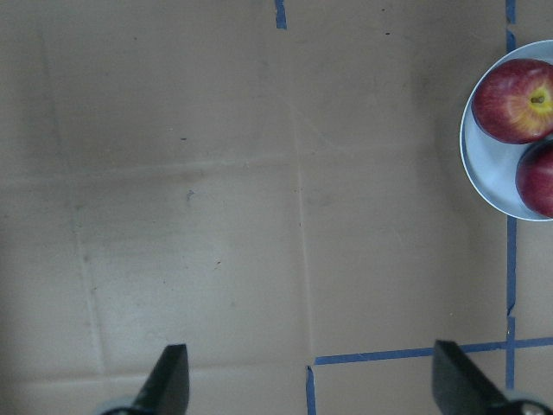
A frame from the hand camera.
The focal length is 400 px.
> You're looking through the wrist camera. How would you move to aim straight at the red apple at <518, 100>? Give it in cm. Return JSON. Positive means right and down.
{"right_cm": 20.1, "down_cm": -13.0}
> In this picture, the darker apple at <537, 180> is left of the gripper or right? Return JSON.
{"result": "right"}
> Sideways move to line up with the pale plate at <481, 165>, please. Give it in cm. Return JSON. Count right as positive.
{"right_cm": 20.6}
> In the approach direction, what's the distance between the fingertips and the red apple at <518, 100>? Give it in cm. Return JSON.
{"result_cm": 21.3}
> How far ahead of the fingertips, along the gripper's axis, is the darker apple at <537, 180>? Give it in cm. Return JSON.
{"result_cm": 24.2}
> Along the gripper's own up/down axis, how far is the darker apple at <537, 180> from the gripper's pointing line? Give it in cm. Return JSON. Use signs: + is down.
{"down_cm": -5.8}
